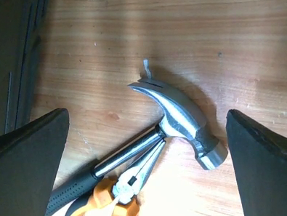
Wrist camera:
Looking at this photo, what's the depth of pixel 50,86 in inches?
9.4 in

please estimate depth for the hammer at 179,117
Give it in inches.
6.8 in

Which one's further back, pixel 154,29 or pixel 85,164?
pixel 85,164

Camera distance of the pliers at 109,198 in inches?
9.1 in

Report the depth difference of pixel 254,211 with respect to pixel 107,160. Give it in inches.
-4.6 in

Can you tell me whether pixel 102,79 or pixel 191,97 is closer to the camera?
pixel 191,97

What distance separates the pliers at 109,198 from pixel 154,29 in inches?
5.4 in

